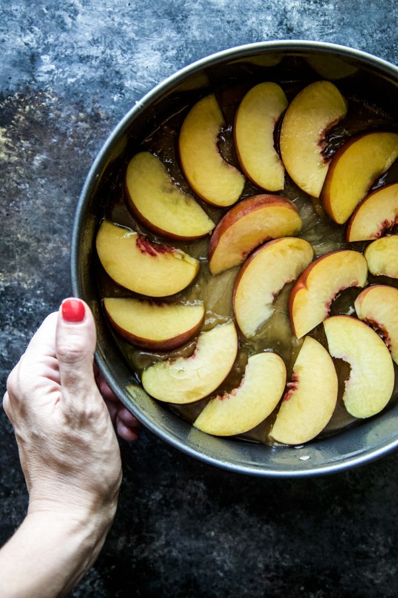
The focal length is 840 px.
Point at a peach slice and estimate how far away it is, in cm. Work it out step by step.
Pixel: (310, 134)
Edge pixels: (300, 187), (321, 81)
Size in pixels = √((321 − 300)² + (187 − 81)²) = 108 px
Real size ≈ 6.6 cm
Distance = focal length × real size ÷ size in pixels = 840 × 6.6 ÷ 108 = 51.3 cm
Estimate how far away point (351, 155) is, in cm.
51.0
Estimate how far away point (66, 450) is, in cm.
45.8
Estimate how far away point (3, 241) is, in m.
0.53
